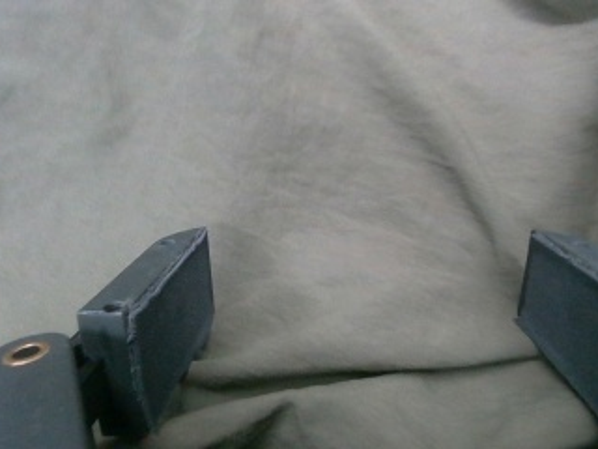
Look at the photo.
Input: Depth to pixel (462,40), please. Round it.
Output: ~17 cm
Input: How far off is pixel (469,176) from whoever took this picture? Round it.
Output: ~14 cm
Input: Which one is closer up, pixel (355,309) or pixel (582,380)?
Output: Pixel (582,380)
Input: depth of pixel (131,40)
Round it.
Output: ~18 cm
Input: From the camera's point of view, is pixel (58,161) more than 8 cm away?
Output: Yep
